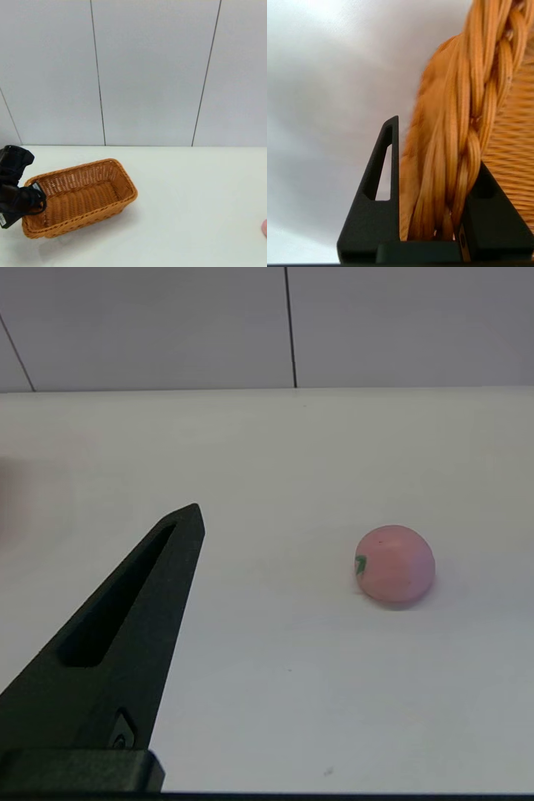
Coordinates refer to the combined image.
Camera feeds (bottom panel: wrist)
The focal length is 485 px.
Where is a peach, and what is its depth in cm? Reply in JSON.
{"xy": [395, 563], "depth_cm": 39.0}
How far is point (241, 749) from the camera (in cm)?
32.3
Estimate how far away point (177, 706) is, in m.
0.348
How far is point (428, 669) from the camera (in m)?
0.364
